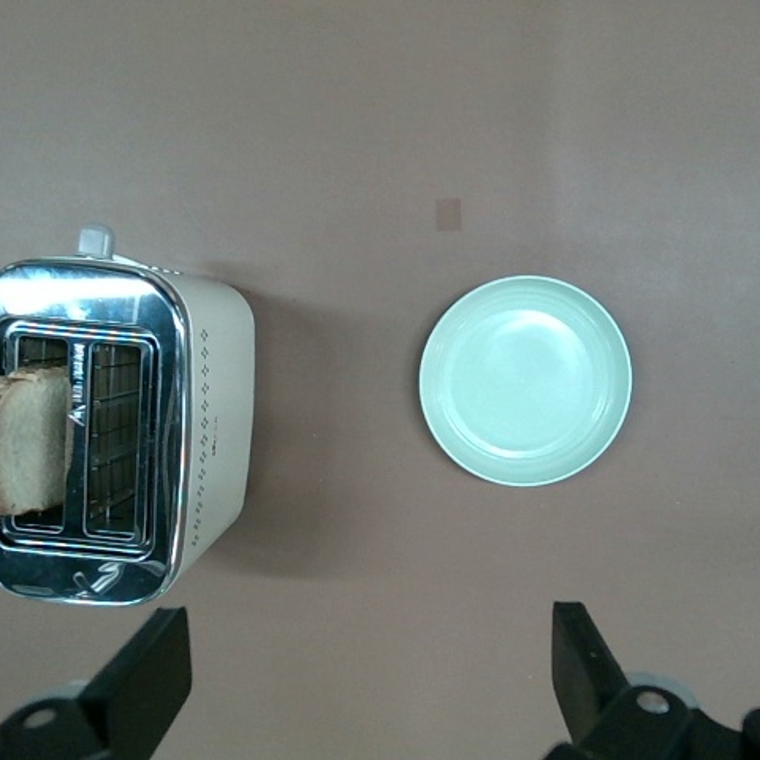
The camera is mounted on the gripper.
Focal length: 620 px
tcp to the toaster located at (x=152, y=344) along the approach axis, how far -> About 26.4 cm along the axis.
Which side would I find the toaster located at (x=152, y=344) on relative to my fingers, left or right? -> Left, that's it.
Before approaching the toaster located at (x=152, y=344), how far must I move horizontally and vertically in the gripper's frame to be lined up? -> Move the gripper 17.0 cm left and 6.9 cm up.
